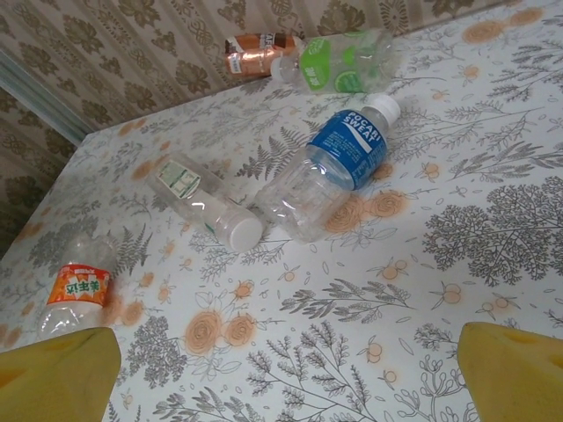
### If the wrist turned the camera away from the orange-label bottle at <79, 281>, would it be turning left or right?
Right.

### Suppose a robot labels objects in order along a horizontal pass, and the orange-label bottle at <79, 281> gets a later label than the white bottle at <196, 193>. Did it start at the right or left?
Right.

### If the image were flipped top to bottom before planning, on which side, left or right, would the white bottle at <196, 193> appear?
Left.

